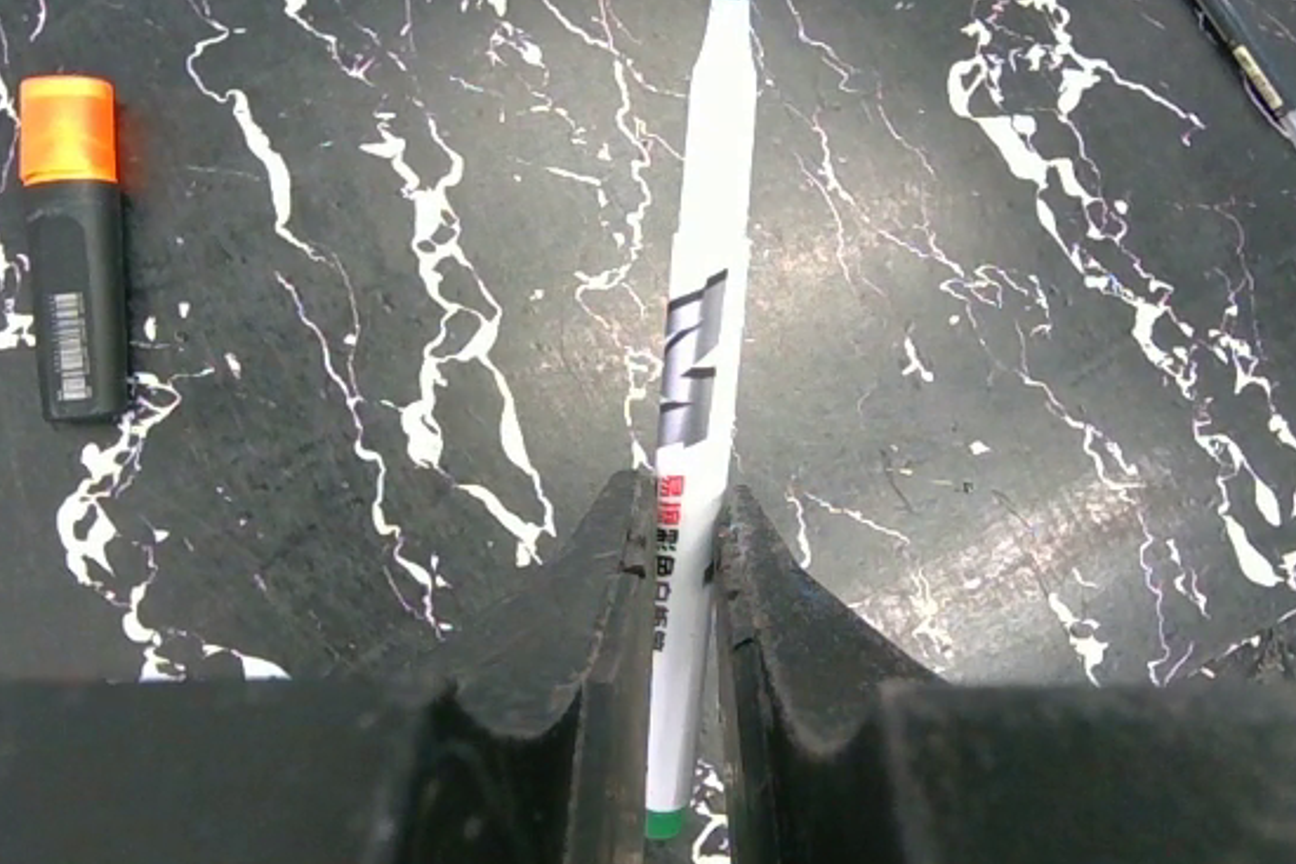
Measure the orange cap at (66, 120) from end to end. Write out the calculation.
Real span: about 3.3 cm
Endpoints: (65, 75), (68, 179)
Apparent span = sqrt((68 - 65)^2 + (179 - 75)^2) = 104 px
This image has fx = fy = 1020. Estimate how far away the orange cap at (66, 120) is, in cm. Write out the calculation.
Depth = focal length * real span / apparent span = 1020 * 3.3 / 104 = 32.4 cm
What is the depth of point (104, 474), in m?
0.31
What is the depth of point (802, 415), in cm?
33.0
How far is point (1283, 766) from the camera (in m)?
0.03
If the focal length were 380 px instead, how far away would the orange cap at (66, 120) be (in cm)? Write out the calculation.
Depth = focal length * real span / apparent span = 380 * 3.3 / 104 = 12.1 cm
